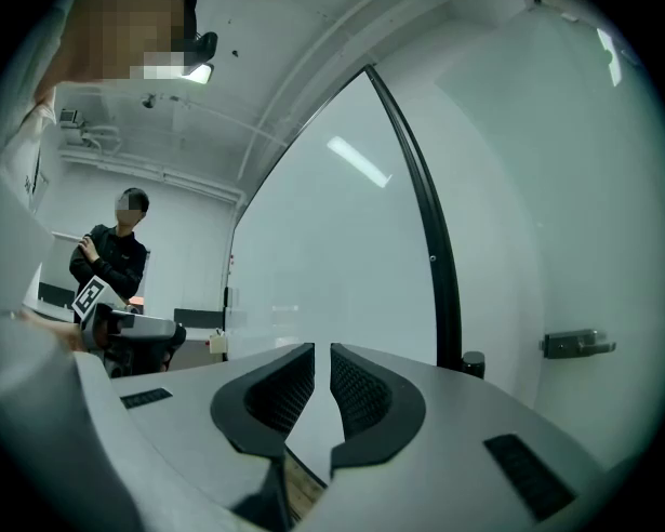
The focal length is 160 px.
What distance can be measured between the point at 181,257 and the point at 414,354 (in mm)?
2854

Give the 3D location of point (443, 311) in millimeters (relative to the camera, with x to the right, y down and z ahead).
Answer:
(97, 40, 125)

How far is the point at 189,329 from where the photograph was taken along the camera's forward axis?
1621mm

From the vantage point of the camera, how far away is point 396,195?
174 mm

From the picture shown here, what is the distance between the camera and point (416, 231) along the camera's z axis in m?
0.153

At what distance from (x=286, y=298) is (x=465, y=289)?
1.030ft

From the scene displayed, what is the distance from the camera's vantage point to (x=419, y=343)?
13.7cm

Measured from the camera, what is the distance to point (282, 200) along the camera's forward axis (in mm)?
432

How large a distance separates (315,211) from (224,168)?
3.218 meters

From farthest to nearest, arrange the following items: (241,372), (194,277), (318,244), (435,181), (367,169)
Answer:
(194,277)
(318,244)
(367,169)
(435,181)
(241,372)

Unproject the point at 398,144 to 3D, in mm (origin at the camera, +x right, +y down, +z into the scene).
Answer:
(87, -157, 173)

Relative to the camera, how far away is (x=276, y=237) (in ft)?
1.407

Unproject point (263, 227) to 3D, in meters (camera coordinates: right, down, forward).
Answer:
(-0.243, -0.135, 0.534)

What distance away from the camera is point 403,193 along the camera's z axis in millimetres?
166

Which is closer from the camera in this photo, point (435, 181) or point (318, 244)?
point (435, 181)

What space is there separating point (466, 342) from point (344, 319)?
0.142m

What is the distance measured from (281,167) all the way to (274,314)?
0.486 metres

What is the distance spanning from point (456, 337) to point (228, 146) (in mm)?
3517

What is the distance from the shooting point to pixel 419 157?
0.153 meters

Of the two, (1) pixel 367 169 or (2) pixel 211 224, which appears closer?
(1) pixel 367 169

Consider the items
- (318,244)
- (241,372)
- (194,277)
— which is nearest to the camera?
(241,372)

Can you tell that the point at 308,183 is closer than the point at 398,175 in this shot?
No

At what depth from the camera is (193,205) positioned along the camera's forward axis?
2017 millimetres
